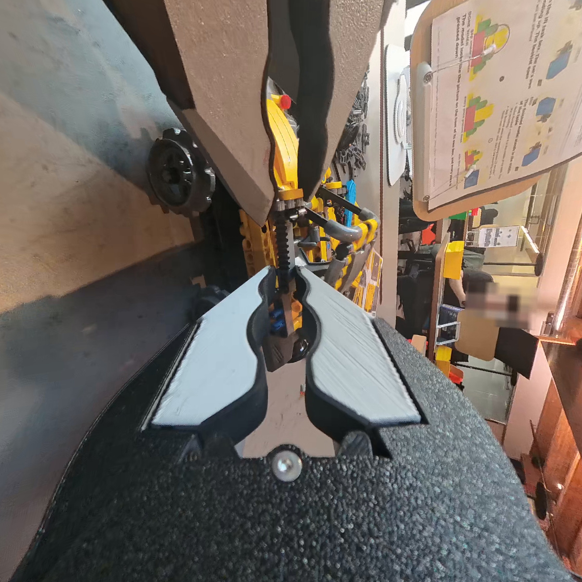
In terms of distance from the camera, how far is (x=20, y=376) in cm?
10.4

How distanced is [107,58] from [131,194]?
0.187 feet

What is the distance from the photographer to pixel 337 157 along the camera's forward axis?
0.321 m

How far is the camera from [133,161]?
0.436 feet

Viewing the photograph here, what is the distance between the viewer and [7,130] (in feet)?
0.314

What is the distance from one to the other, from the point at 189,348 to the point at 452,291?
2.361 meters

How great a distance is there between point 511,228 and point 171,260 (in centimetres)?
482.7

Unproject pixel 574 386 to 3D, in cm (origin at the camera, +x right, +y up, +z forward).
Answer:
(494.5, -167.1, 463.1)

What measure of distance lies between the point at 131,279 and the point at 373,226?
136mm

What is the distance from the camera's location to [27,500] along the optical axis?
0.108 m

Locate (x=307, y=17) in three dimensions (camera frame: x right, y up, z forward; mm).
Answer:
(5, 80, 80)

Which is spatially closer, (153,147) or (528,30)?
(153,147)

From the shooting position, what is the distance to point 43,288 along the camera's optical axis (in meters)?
0.107

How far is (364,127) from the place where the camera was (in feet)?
1.300

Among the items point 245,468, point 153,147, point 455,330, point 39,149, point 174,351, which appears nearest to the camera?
point 245,468

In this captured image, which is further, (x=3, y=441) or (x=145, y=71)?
(x=145, y=71)

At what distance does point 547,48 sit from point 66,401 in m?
0.650

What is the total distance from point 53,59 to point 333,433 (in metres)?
0.169

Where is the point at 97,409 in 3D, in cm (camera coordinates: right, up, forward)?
(-9.5, -5.8, 12.8)

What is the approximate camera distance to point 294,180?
0.135 metres

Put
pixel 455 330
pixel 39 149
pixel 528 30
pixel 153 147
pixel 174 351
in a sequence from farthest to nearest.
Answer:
pixel 455 330, pixel 528 30, pixel 153 147, pixel 39 149, pixel 174 351

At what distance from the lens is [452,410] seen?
6.6 centimetres

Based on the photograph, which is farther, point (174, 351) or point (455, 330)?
point (455, 330)
